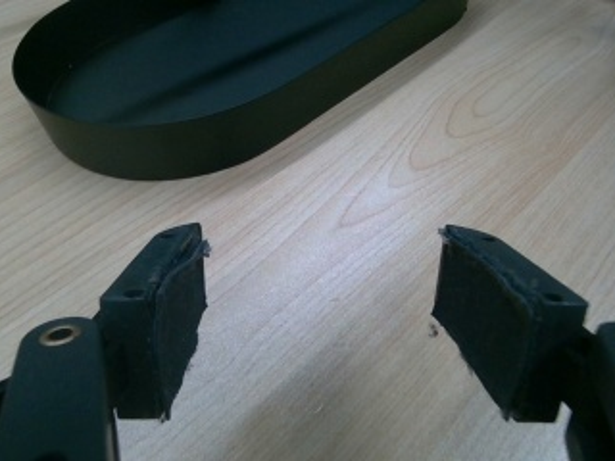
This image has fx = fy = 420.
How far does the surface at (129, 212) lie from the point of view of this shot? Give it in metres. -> 0.173 m.
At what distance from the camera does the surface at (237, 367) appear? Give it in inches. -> 5.3 in.
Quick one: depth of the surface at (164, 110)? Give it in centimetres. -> 21.3 cm.
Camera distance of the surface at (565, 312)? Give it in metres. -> 0.068 m.
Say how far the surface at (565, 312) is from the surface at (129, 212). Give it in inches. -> 6.2 in.
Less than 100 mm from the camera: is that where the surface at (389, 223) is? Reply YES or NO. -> NO.
